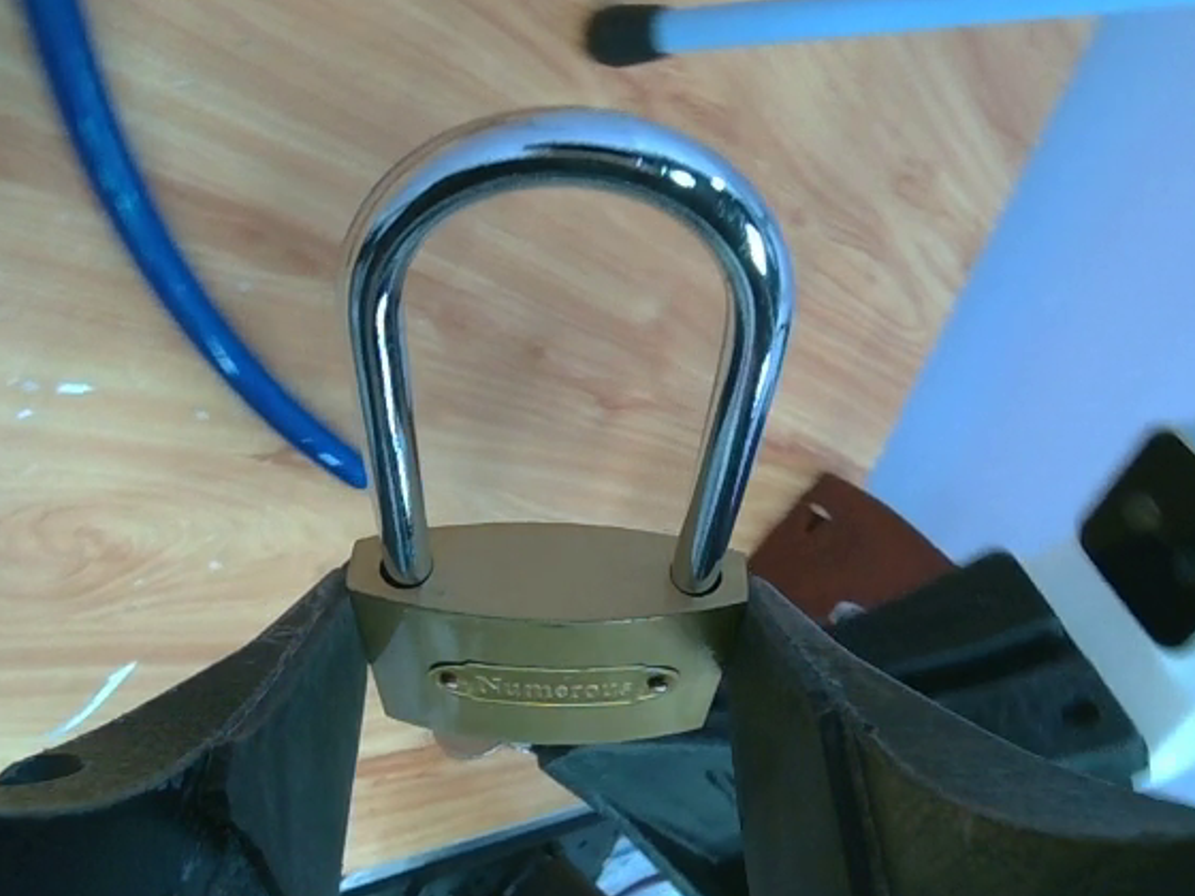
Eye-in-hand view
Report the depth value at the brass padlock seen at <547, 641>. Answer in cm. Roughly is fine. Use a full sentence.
The distance from the camera to the brass padlock seen at <547, 641> is 12 cm.
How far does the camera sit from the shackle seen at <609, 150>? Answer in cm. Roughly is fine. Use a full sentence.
The camera is separated from the shackle seen at <609, 150> by 9 cm.
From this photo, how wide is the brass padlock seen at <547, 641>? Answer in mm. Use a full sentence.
The true width of the brass padlock seen at <547, 641> is 47 mm.
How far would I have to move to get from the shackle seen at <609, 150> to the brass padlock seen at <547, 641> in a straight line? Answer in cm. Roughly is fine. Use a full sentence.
The 3D distance between the shackle seen at <609, 150> and the brass padlock seen at <547, 641> comes to 6 cm.
